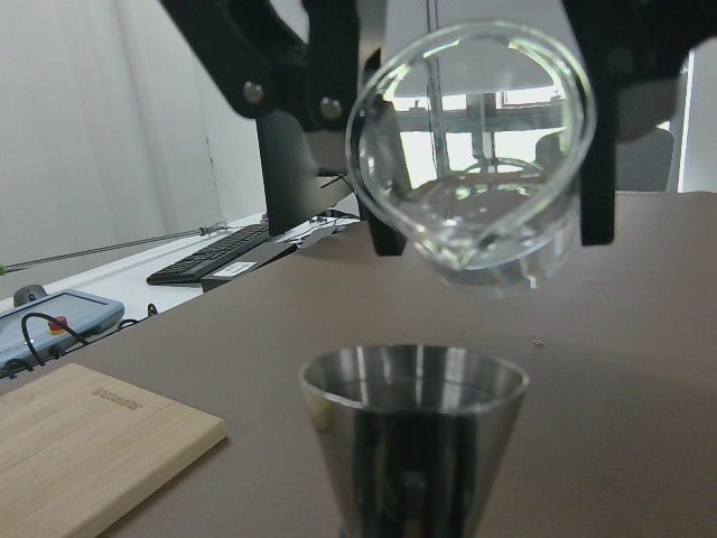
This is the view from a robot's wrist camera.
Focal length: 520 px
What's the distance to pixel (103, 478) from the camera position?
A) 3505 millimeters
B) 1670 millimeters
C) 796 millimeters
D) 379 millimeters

D)

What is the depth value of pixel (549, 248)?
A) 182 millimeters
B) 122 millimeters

B)

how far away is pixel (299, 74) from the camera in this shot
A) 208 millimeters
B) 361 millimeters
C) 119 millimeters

C)

